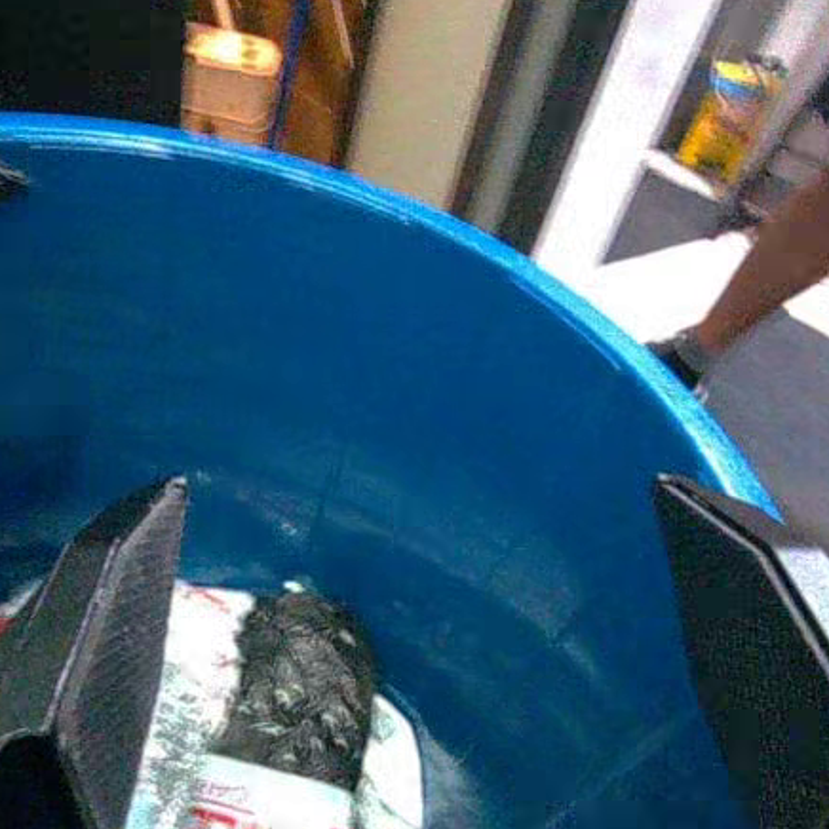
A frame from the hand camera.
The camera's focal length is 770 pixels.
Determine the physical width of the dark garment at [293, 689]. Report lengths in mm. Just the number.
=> 57
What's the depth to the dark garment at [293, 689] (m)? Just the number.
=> 0.309
